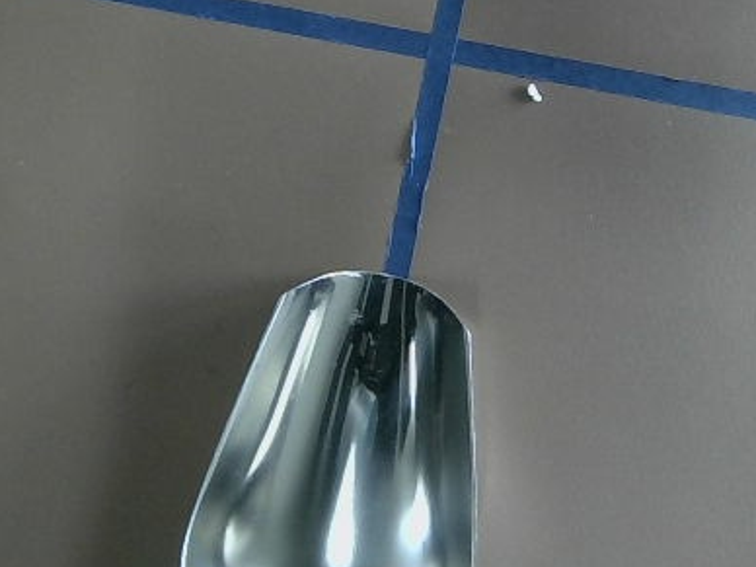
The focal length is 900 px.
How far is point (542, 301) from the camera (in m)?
0.341
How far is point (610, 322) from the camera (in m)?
0.340
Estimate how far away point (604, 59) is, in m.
0.345
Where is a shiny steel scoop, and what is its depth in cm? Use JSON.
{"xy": [326, 550], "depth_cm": 31.4}
